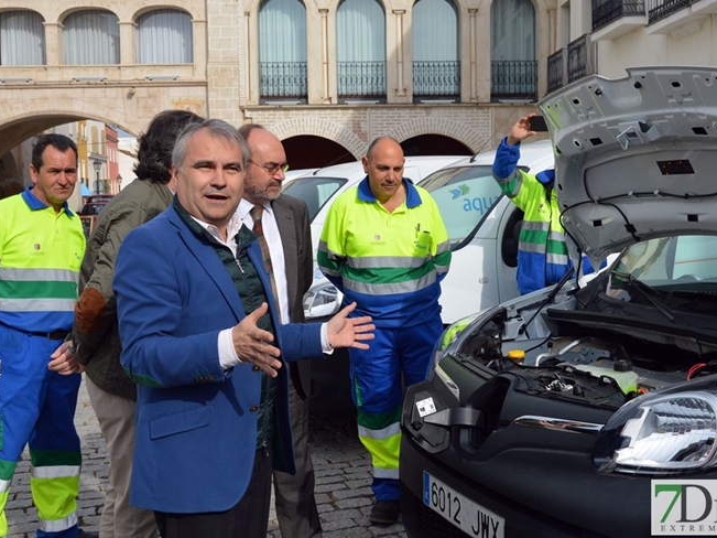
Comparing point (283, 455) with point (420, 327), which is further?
point (420, 327)

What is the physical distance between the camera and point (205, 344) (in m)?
2.35

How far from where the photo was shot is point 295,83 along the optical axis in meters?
25.1

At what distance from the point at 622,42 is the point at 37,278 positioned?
54.7 feet

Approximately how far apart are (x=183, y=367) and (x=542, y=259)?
3843mm

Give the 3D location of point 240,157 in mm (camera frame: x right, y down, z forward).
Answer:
(-361, -343, 2651)

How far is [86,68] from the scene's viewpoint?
2562 centimetres

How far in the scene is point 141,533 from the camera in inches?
139

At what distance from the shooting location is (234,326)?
2465 mm

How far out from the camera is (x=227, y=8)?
24.7 metres

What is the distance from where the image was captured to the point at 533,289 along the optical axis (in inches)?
230

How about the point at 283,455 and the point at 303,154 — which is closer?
the point at 283,455

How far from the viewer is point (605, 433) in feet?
8.22

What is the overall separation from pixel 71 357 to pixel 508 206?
3539 millimetres

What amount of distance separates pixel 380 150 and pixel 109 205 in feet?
5.79

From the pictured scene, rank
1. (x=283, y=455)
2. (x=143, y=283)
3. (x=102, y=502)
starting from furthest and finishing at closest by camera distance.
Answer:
1. (x=102, y=502)
2. (x=283, y=455)
3. (x=143, y=283)

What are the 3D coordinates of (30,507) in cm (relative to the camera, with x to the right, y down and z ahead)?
(-189, 137, 500)

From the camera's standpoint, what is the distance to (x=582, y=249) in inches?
165

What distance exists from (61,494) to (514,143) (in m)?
3.39

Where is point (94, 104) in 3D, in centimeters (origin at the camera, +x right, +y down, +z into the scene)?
(-783, -488, 2566)

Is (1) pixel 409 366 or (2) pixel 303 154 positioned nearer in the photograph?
(1) pixel 409 366

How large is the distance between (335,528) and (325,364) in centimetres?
137

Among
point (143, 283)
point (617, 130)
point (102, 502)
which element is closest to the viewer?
point (143, 283)
